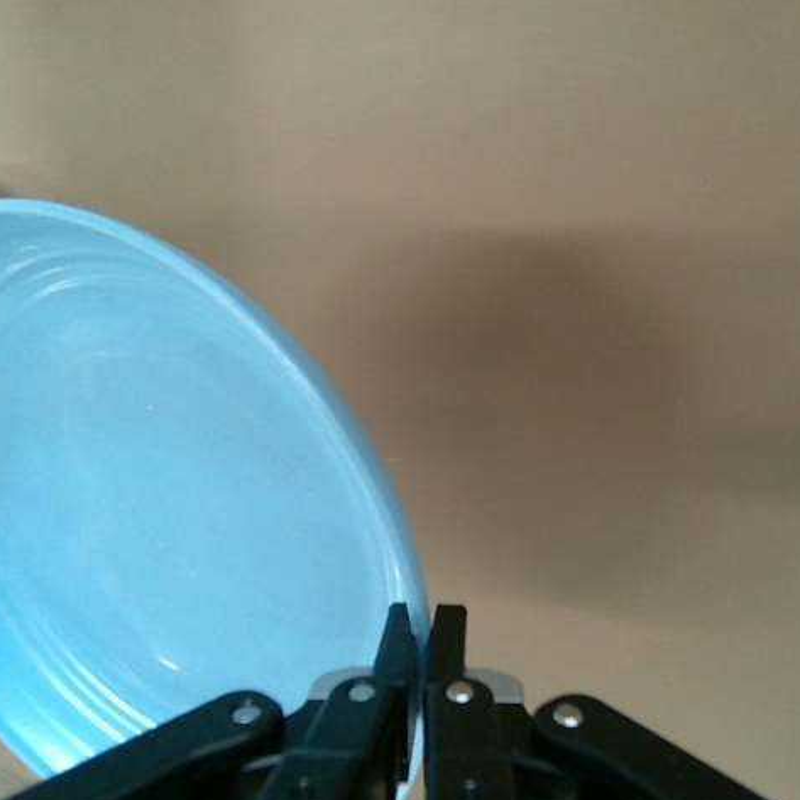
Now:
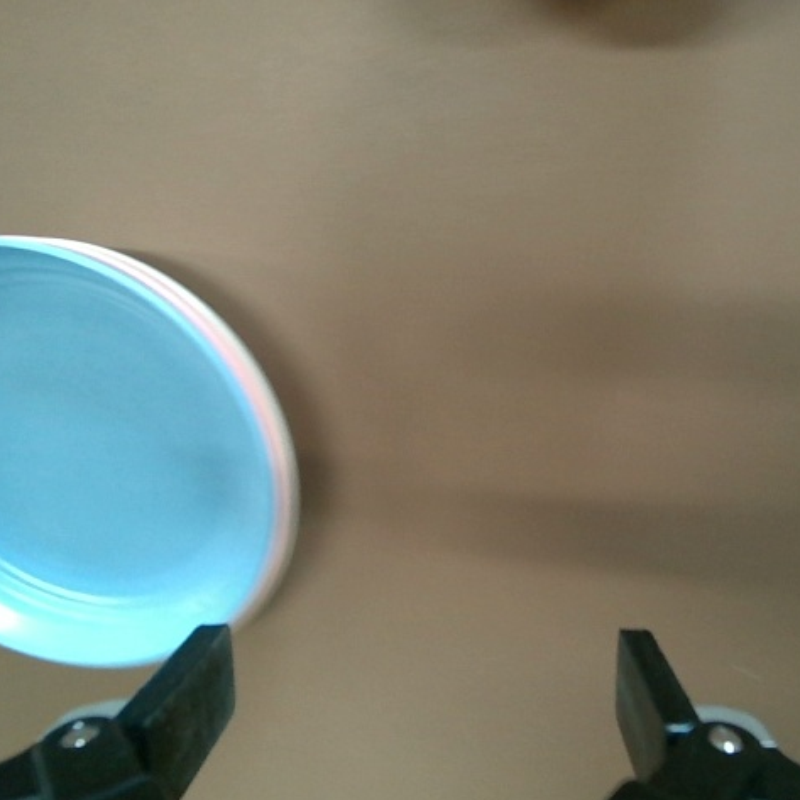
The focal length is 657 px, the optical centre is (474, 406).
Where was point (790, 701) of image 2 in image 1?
[418, 479]
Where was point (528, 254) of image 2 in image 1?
[156, 139]
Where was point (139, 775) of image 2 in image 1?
on the gripper
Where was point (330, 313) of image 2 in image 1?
[60, 199]
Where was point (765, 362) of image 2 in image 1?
[321, 204]
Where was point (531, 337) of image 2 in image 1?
[176, 202]
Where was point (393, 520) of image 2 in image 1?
hidden
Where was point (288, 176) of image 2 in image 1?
[7, 99]
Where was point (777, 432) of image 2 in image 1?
[344, 259]
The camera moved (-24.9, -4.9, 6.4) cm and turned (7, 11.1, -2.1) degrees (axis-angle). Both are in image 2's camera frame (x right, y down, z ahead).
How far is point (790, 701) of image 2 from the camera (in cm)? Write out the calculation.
Same point in image 1: (418, 479)
Lens distortion: small
Corrected for the turn = (418, 479) rotated by (-7, -11.1, 2.1) degrees = (279, 562)
Shift in x = 279 - 790 = -511 px
Pixels from centre = 279 - 474 = -195 px
Depth = (focal length · move right - pixels from centre · move ahead) / shift = (657 · (-24.9) - (-195) · 6.4) / (-511) = (-16359.3 - (-1248)) / (-511) = -15111.3 / (-511) = 29.6 cm
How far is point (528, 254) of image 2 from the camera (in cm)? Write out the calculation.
Same point in image 1: (156, 139)
Lens distortion: small
Corrected for the turn = (156, 139) rotated by (-7, -11.1, 2.1) degrees = (10, 188)
Shift in x = 10 - 528 = -518 px
Pixels from centre = 10 - 474 = -464 px
Depth = (focal length · move right - pixels from centre · move ahead) / shift = (657 · (-24.9) - (-464) · 6.4) / (-518) = (-16359.3 - (-2969.6)) / (-518) = -13389.7 / (-518) = 25.8 cm
